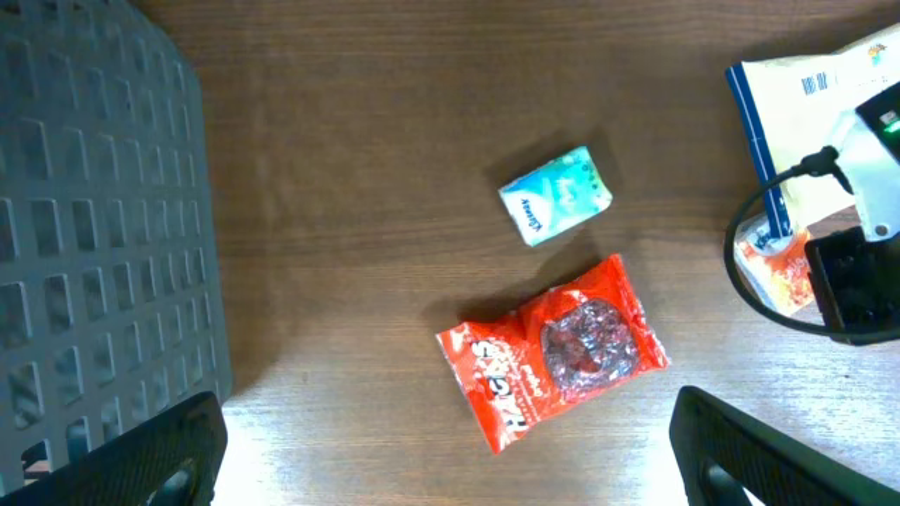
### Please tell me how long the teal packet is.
7.5 centimeters

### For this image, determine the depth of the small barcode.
34.0 centimeters

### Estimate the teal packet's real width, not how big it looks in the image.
5.1 centimeters

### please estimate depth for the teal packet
35.8 centimeters

